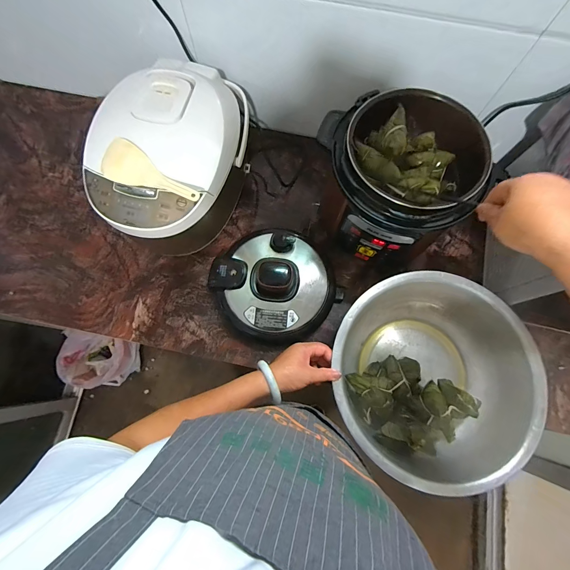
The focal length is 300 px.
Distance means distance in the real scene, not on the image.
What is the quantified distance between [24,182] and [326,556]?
0.946 meters

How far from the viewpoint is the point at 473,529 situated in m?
1.146

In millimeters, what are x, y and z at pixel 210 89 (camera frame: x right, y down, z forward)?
(-134, -353, 537)

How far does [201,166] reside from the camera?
0.505 m

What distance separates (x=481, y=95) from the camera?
1.878 ft

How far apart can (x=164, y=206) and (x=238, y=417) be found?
1.214ft

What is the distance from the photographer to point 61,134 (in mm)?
734

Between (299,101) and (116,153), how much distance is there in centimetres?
43.1

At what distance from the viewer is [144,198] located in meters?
0.509

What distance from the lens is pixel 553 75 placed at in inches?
22.50

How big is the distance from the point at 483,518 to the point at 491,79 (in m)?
1.450

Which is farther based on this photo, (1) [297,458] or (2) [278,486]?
(1) [297,458]

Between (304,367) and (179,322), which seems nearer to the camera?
(304,367)

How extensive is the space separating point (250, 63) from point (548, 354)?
0.888 m

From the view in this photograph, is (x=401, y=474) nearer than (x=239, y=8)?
Yes

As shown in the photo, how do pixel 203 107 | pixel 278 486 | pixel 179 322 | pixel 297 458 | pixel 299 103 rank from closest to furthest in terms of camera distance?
pixel 278 486 < pixel 297 458 < pixel 203 107 < pixel 179 322 < pixel 299 103

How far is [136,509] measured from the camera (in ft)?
0.687

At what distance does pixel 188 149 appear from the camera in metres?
0.498

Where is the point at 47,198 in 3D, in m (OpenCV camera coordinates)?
(-0.568, -0.207, 0.712)

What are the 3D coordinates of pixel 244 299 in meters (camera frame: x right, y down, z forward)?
(-0.083, 0.029, 0.606)

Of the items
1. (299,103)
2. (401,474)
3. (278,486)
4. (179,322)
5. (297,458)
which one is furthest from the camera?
(299,103)

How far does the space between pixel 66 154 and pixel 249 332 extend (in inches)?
24.92

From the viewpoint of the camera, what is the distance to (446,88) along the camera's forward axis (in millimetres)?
587
